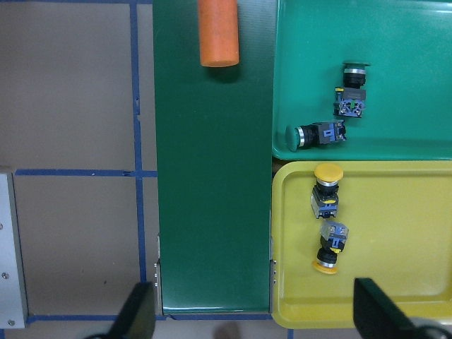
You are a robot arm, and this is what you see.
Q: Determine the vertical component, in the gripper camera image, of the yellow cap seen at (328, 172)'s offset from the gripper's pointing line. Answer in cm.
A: Up 2 cm.
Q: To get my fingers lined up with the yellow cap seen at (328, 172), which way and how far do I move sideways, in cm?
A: Right 13 cm.
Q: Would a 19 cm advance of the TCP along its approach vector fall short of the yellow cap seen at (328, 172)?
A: Yes.
